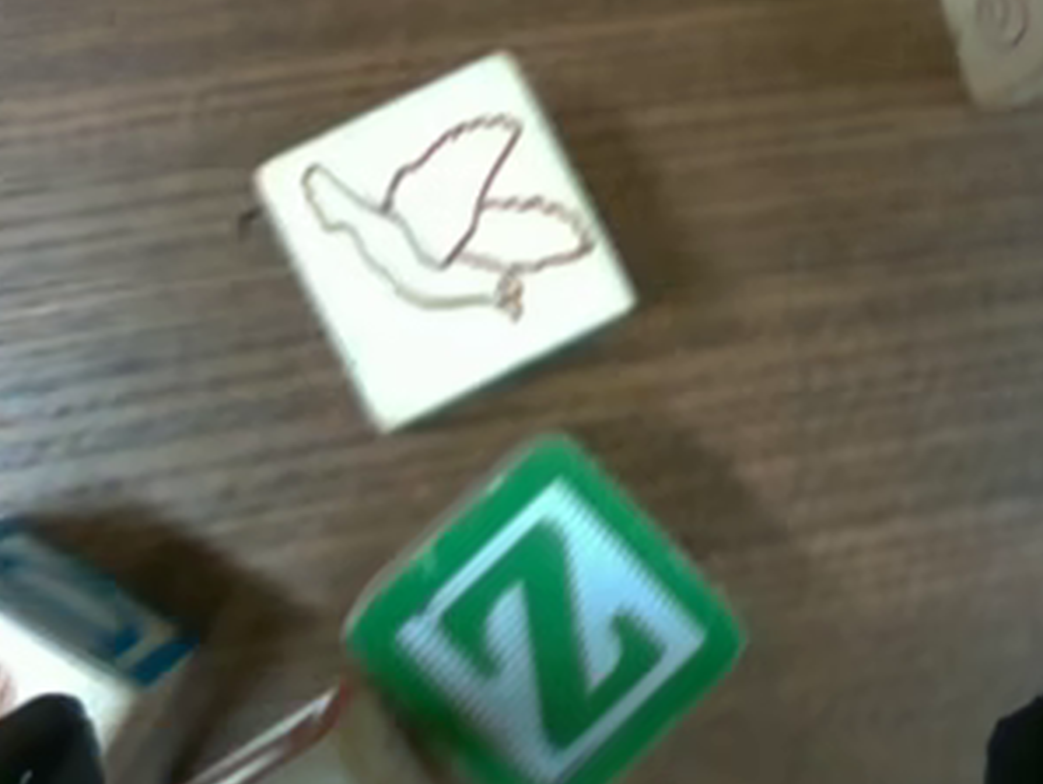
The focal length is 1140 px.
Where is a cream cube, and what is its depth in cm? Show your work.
Location: (435, 222)
Opposite edges: (379, 110), (509, 370)
Apparent size = √((509 - 379)² + (370 - 110)²) = 291 px
Actual size ≈ 3.0 cm
Distance from the camera = focal length · actual size / apparent size = 1140 · 3.0 / 291 = 11.8 cm
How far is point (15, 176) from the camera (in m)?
0.143
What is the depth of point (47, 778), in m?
0.087
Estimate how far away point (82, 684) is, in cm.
11.2
